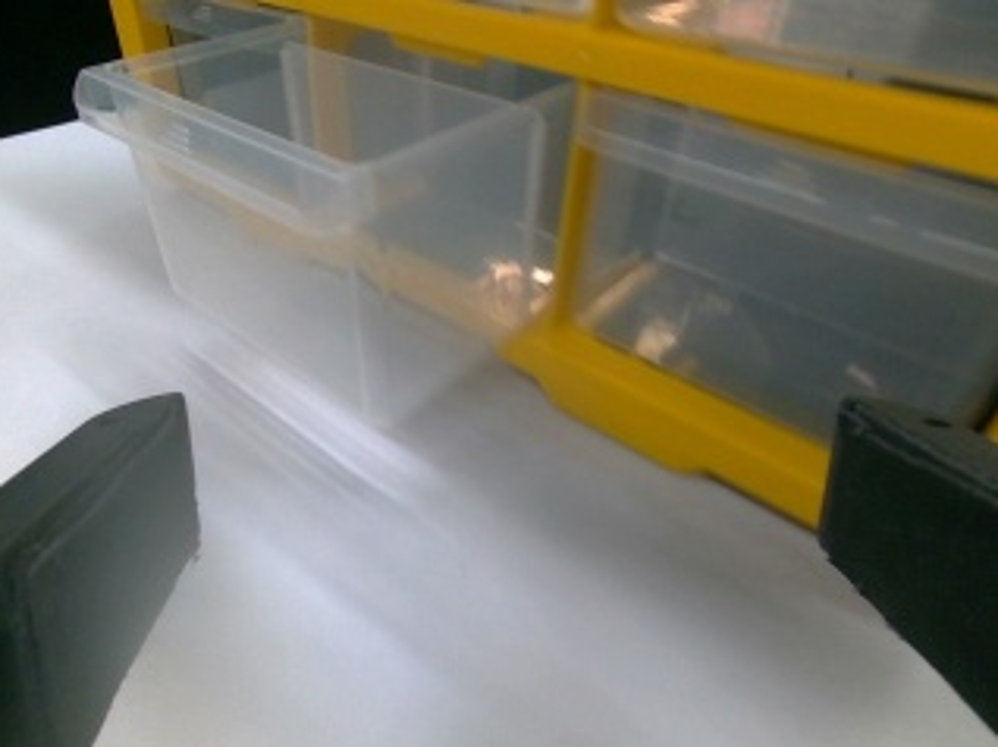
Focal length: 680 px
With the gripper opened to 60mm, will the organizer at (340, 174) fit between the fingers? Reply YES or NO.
NO

